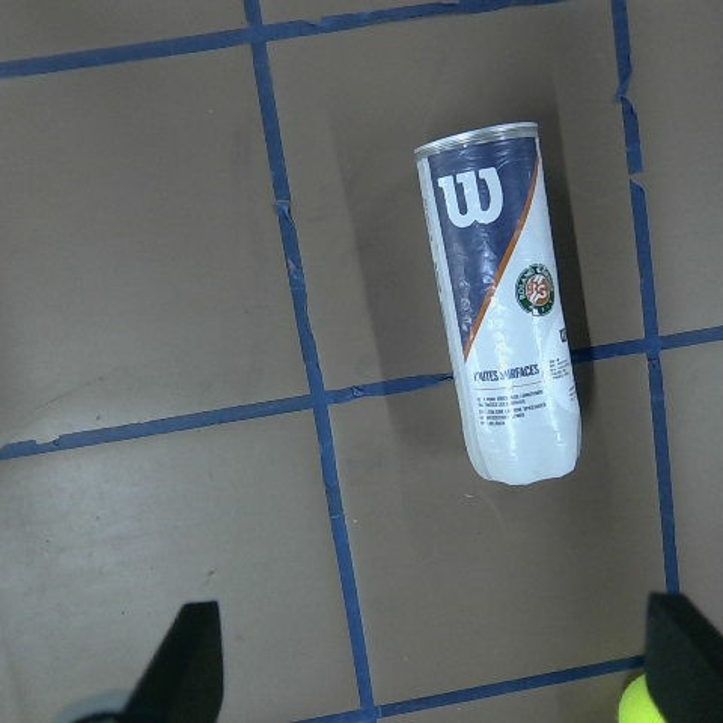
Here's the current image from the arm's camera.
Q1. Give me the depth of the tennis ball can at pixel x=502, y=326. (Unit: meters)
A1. about 0.410 meters

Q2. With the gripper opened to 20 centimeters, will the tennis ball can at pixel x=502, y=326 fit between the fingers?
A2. yes

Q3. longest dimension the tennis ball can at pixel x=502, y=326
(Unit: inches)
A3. about 8.4 inches

